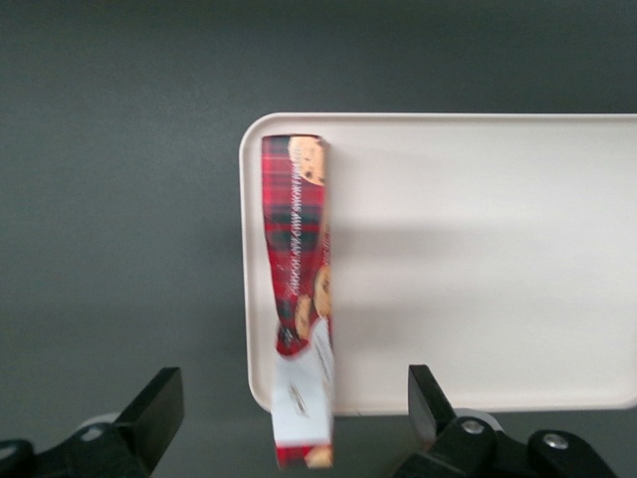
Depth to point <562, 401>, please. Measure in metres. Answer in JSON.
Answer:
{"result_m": 0.355}
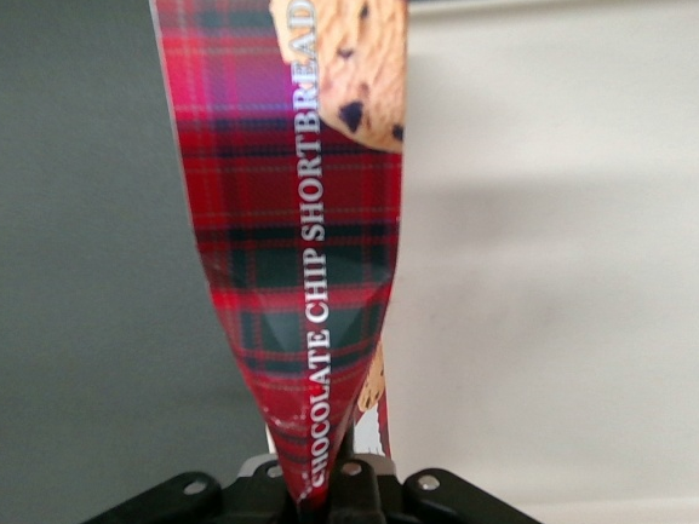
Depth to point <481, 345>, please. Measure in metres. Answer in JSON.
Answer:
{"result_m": 0.247}
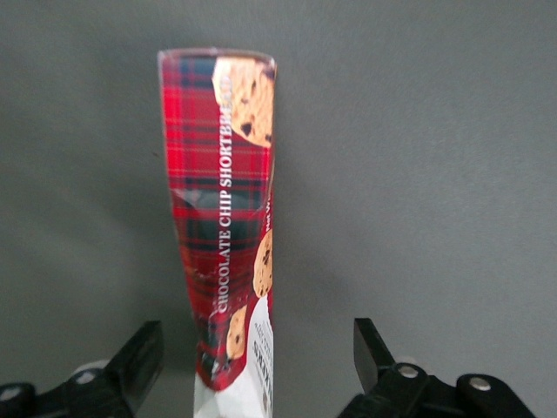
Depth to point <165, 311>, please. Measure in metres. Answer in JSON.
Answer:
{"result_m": 0.247}
